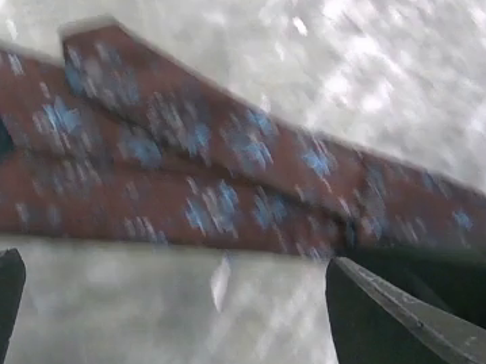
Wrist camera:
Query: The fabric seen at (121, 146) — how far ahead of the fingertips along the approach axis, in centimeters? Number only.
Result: 8.6
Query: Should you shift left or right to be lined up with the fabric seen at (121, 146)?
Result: left
